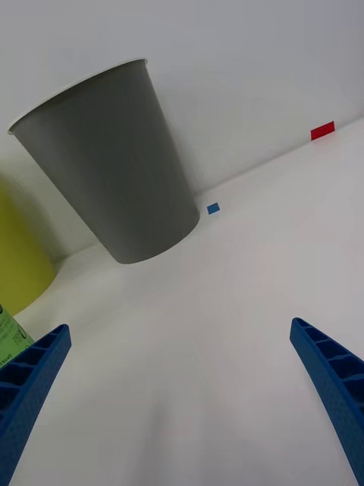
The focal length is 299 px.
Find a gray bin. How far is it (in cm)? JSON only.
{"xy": [122, 174], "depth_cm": 36.6}
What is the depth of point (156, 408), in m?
0.20
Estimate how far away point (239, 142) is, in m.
0.55
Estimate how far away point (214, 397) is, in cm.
19.3
